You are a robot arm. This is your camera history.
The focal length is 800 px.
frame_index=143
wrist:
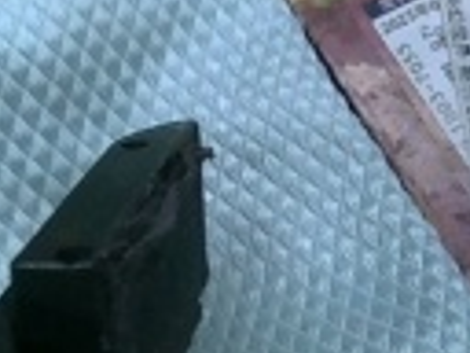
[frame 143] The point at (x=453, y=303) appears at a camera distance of 0.106m.
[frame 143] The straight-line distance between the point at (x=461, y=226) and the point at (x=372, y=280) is 0.016m.
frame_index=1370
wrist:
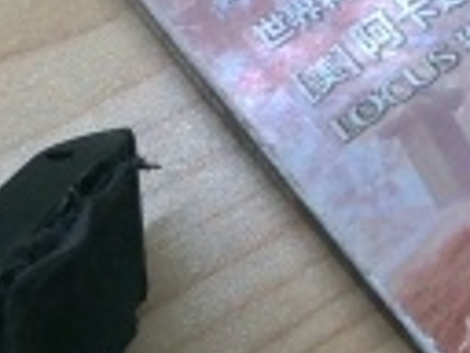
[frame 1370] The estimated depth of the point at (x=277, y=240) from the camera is 0.107m.
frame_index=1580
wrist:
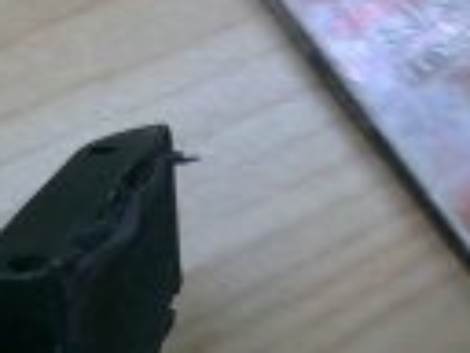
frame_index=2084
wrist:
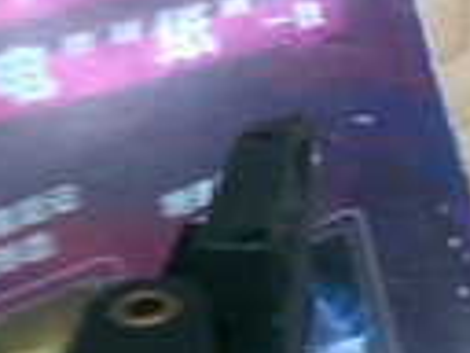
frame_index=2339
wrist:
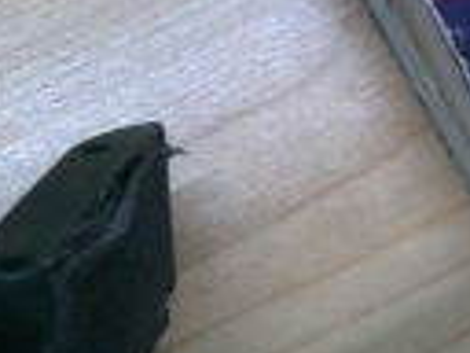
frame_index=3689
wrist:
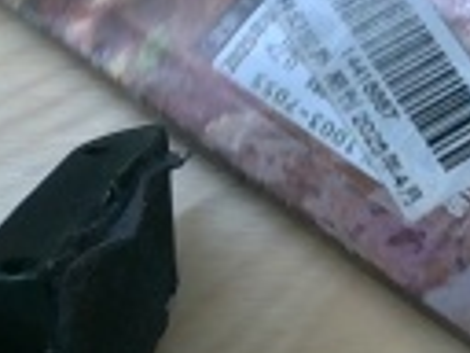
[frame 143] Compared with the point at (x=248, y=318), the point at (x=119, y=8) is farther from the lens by 0.031m.
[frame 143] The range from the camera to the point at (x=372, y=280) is 0.109m.
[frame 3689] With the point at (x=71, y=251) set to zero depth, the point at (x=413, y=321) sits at 0.032m.
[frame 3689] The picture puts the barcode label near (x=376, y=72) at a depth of 0.107m.
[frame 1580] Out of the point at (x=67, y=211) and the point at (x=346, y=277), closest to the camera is the point at (x=67, y=211).
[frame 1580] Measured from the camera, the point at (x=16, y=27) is 0.133m away.
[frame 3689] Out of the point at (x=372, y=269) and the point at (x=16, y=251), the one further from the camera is the point at (x=372, y=269).
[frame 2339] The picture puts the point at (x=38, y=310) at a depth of 0.066m.
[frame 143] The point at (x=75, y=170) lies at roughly 0.116m from the camera.
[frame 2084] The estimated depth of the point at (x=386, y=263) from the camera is 0.156m.
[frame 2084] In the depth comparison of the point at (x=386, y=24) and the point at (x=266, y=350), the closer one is the point at (x=266, y=350).
